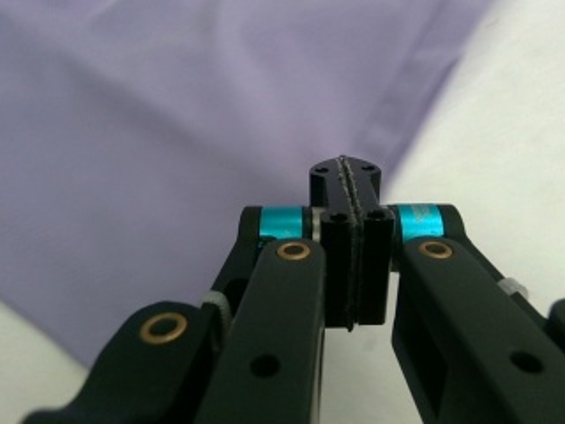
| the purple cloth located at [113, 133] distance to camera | 22 centimetres |
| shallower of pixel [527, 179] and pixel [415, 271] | pixel [415, 271] |
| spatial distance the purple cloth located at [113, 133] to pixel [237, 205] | 8 centimetres |
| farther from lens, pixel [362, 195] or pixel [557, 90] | pixel [557, 90] |
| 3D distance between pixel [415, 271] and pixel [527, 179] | 17 centimetres |
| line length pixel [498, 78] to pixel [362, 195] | 16 centimetres |
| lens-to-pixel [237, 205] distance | 21 centimetres |
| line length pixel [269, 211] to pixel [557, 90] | 20 centimetres |
